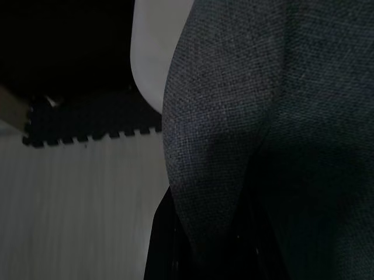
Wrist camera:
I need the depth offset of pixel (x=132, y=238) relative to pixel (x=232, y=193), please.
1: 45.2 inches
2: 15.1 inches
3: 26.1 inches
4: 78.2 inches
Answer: 3
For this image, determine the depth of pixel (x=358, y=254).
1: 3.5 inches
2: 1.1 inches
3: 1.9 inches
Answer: 1
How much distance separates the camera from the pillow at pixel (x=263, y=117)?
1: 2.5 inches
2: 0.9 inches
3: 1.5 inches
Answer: 1
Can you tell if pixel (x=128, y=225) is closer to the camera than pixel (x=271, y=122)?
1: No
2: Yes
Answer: 1
